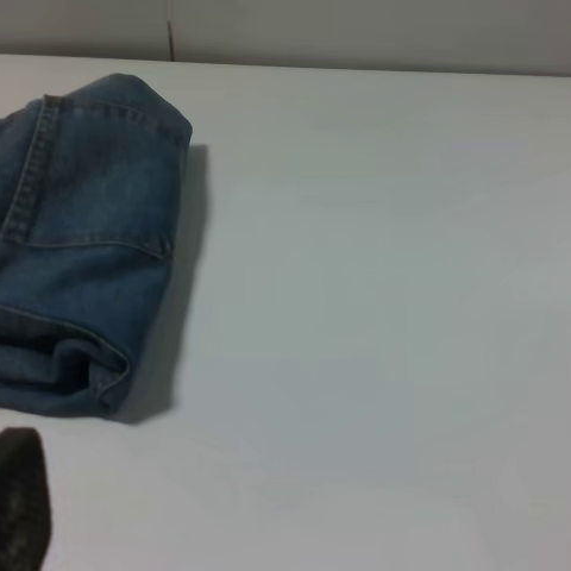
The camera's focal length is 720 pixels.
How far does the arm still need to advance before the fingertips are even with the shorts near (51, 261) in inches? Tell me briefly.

The shorts are 13.0 in ahead.

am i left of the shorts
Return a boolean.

False

